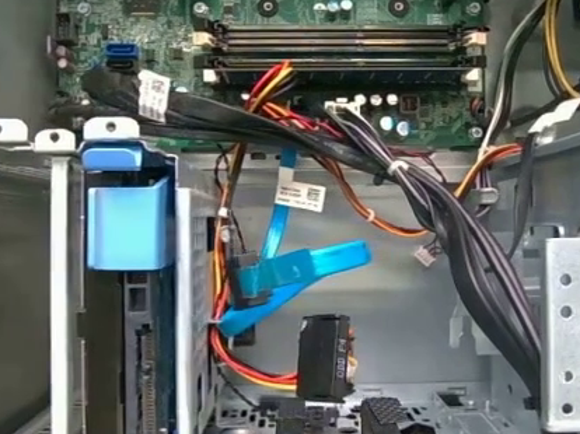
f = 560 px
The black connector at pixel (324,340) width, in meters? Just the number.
0.017
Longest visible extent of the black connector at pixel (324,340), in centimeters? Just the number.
2.9
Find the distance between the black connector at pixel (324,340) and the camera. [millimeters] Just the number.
195
